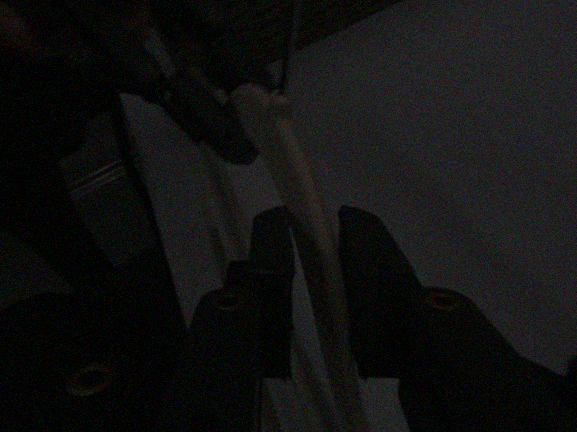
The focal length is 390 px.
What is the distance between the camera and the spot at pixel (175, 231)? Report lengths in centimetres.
26.7 cm
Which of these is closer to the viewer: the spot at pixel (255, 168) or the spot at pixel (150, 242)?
the spot at pixel (255, 168)
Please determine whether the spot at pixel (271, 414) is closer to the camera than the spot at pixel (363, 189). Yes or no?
yes
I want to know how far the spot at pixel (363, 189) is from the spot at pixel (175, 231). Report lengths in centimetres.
12.9 cm
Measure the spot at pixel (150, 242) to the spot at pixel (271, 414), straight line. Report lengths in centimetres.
99.6 cm
